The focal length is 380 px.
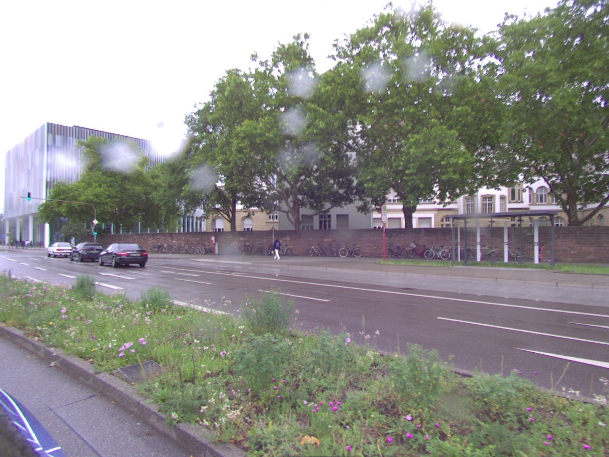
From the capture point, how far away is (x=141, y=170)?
5234 centimetres

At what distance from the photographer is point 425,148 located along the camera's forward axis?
68.3 feet

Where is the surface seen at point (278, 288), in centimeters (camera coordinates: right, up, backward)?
(-83, -193, -1254)

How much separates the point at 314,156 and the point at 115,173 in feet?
131

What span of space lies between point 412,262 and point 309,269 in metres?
6.47

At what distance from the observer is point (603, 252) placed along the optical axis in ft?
74.1

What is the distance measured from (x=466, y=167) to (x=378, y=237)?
8.96 metres

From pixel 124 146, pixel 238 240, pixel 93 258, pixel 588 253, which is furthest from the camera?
pixel 124 146

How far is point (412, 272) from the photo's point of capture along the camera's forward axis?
55.2 ft

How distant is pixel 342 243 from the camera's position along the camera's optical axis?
3034 cm

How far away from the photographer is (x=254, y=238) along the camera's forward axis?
116ft

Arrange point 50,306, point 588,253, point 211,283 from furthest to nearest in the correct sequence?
point 588,253, point 211,283, point 50,306

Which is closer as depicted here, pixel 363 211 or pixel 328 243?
pixel 328 243

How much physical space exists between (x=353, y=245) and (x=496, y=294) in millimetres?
18806

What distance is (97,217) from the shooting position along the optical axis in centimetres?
4916

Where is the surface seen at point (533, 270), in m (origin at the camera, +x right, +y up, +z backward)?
(9.93, -1.79, -15.98)

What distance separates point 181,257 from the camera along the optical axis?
37460 millimetres

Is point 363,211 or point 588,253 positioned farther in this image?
point 363,211

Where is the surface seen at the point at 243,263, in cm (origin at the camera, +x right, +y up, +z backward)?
(-418, -237, -2655)

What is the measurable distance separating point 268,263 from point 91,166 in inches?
1713

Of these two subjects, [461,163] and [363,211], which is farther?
[363,211]

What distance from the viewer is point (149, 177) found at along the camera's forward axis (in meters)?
53.1

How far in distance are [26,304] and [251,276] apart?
1163 cm
